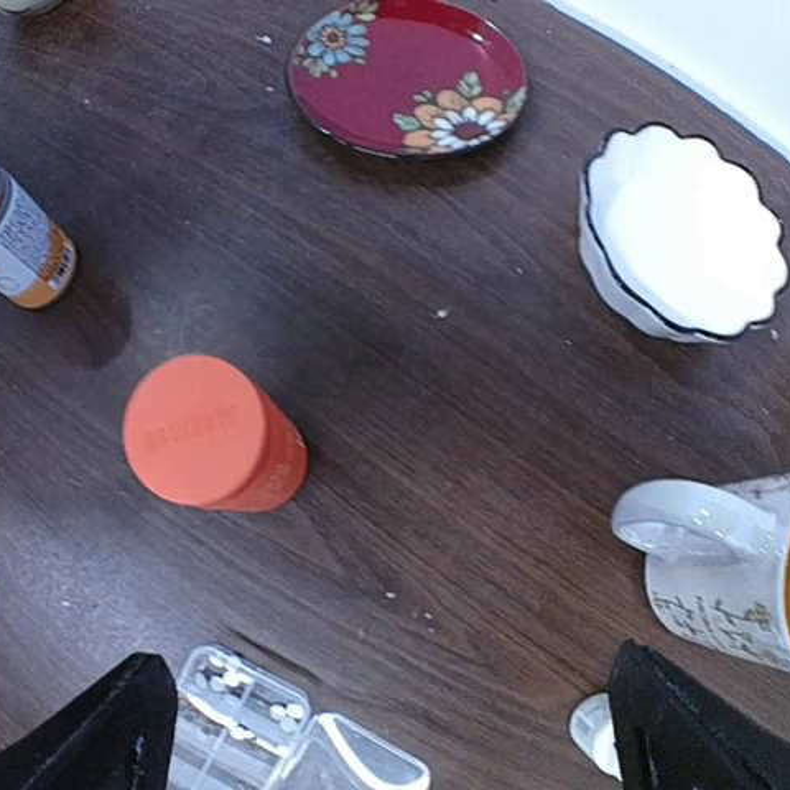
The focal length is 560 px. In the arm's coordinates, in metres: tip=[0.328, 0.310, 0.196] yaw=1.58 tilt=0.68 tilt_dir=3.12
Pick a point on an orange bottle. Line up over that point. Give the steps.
Orange bottle: pixel (213, 445)
Where the gripper would land: (385, 595)
Error right in the image ≈ -0.056 m
Error up in the image ≈ 0.059 m
Image right, in the arm's axes = (cos(yaw), sin(yaw)) = (cos(1.58), sin(1.58)) = (-0.009, 1.000)
Image up, in the arm's axes = (-sin(yaw), cos(yaw)) = (-1.000, -0.009)
Move = error right × image right + error up × image up = -0.056 × (-0.009, 1.000) + 0.059 × (-1.000, -0.009) = (-0.058, -0.057) m
New position = tip + move = (0.328, 0.310) + (-0.058, -0.057) = (0.270, 0.253) m
Length of the move = √((-0.058)² + (-0.057)²) = 0.081 m
Lined up before the move (within 0.02 m)? 0.081 ≥ 0.02, so no
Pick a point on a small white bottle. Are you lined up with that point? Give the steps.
Small white bottle: pixel (593, 733)
Where the gripper would land: (385, 595)
Error right in the image ≈ 0.099 m
Error up in the image ≈ -0.075 m
Image right, in the arm's axes = (cos(yaw), sin(yaw)) = (cos(1.58), sin(1.58)) = (-0.009, 1.000)
Image up, in the arm's axes = (-sin(yaw), cos(yaw)) = (-1.000, -0.009)
Move = error right × image right + error up × image up = 0.099 × (-0.009, 1.000) + (-0.075) × (-1.000, -0.009) = (0.074, 0.100) m
New position = tip + move = (0.328, 0.310) + (0.074, 0.100) = (0.402, 0.410) m
Length of the move = √(0.074² + 0.100²) = 0.124 m
Lined up (within 0.02 m)? 0.124 ≥ 0.02, so no
